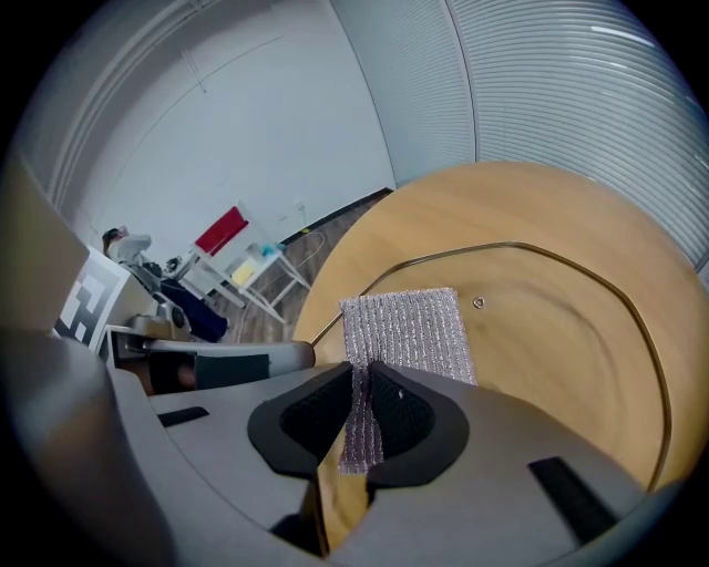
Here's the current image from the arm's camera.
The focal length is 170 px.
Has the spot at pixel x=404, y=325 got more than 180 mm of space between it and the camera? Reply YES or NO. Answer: NO
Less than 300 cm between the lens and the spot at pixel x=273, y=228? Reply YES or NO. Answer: YES
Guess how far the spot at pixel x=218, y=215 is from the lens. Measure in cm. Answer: About 151.6 cm
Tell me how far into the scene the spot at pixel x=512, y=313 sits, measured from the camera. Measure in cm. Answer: About 14.2 cm
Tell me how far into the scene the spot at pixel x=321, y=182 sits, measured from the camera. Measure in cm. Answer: About 166.4 cm
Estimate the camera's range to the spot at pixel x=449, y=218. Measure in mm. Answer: About 272 mm
